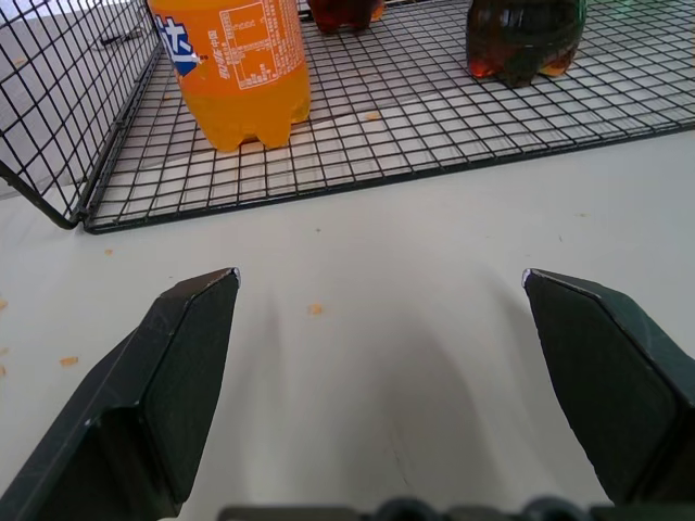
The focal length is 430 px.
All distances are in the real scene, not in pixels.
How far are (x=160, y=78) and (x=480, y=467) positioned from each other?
325 mm

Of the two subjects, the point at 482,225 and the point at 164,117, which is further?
the point at 164,117

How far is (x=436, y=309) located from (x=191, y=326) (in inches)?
3.41

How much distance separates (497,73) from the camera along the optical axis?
25.2 cm

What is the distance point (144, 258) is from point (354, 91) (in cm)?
16.1

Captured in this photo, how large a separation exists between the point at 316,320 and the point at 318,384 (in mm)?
24

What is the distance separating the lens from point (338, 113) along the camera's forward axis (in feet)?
0.795

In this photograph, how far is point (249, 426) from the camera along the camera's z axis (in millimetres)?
118

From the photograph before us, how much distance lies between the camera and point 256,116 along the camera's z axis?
20.4cm

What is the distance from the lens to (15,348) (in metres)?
0.146

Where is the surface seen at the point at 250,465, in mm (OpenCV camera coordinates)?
(-25, 53, 110)

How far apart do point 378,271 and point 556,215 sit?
0.245 ft

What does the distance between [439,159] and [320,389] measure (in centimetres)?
12.5

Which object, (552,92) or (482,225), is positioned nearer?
(482,225)

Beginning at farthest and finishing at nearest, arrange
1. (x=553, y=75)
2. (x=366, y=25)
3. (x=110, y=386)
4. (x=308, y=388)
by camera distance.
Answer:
(x=366, y=25) > (x=553, y=75) > (x=308, y=388) > (x=110, y=386)

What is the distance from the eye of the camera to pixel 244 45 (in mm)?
182

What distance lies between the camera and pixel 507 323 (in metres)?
0.134

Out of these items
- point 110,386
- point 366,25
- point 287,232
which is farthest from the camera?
point 366,25

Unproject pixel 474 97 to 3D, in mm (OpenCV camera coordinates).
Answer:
(71, -93, 240)

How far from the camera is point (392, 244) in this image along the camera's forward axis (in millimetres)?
165

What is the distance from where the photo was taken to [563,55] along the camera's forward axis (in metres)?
0.230

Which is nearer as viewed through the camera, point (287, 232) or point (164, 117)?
point (287, 232)

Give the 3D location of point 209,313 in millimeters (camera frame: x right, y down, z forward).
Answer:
(-27, 10, 84)
